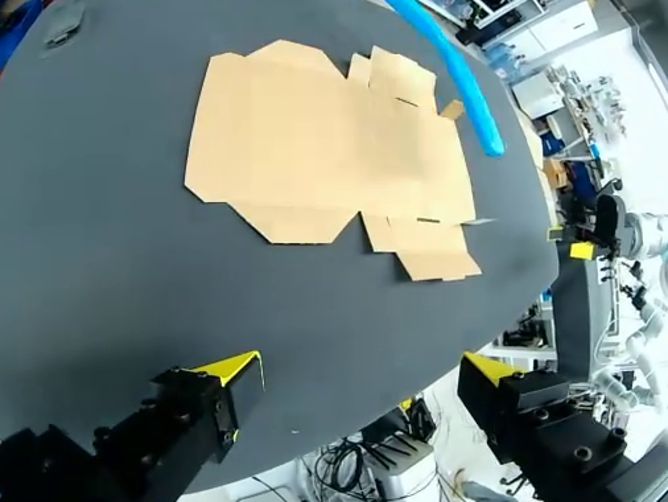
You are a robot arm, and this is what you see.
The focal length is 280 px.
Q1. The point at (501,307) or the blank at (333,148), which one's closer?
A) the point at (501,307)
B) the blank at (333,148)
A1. B

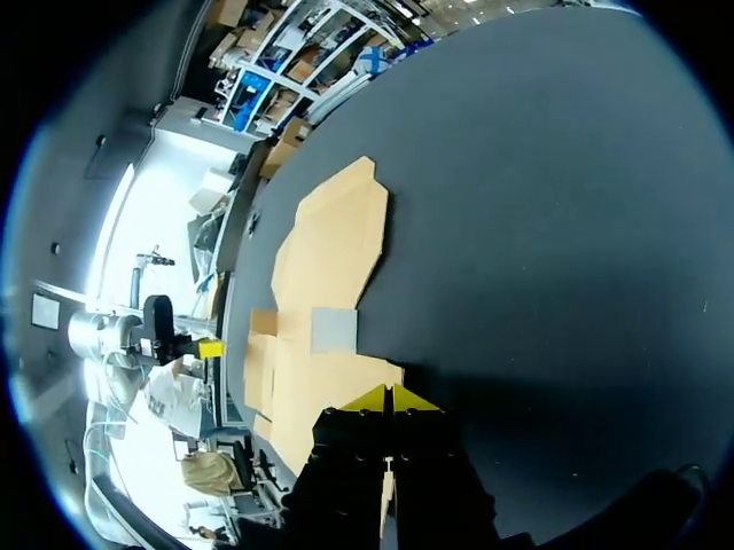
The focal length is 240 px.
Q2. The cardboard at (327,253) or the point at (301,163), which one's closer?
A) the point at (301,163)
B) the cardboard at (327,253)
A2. B

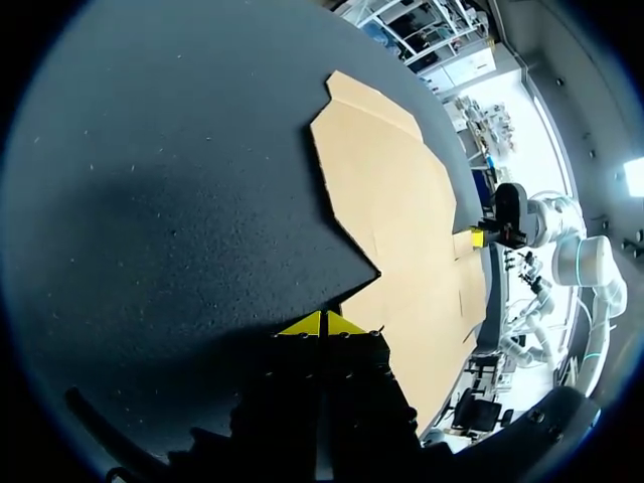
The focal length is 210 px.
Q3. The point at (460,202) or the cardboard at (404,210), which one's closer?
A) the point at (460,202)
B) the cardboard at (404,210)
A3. B

